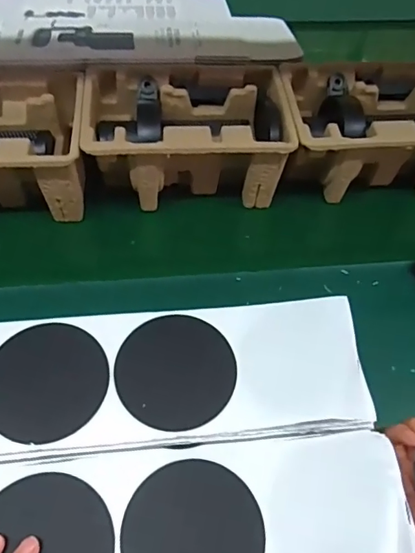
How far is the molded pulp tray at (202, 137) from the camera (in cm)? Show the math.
Endpoints: (80, 140), (298, 140)
True size ~ 26.0 cm
Size in pixels = 298 - 80 = 218 px
Focal length ~ 480 px
Depth = focal length * true size / size in pixels = 480 * 26.0 / 218 = 57.2 cm
